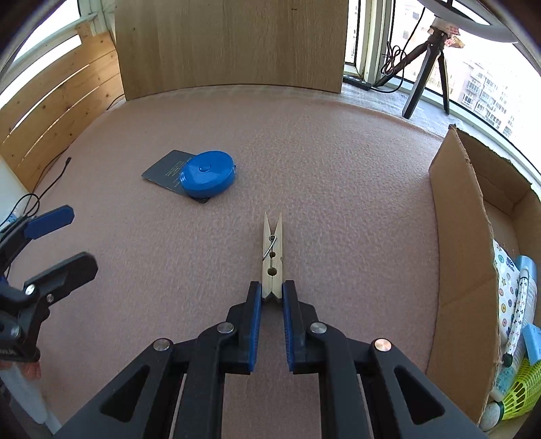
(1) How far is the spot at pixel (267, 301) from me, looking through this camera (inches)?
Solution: The depth is 4.9 in.
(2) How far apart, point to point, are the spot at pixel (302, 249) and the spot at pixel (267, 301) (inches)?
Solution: Roughly 1.7 in in a straight line.
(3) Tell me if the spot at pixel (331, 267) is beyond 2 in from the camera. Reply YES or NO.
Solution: YES
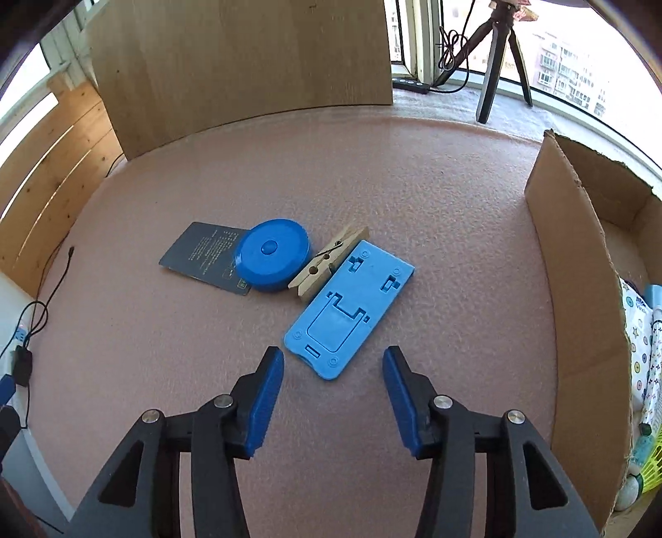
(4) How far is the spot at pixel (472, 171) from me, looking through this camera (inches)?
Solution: The depth is 7.1 in.
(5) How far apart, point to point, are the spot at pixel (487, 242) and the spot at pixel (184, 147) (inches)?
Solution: Roughly 16.8 in in a straight line.
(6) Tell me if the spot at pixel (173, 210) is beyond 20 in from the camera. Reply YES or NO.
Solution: NO
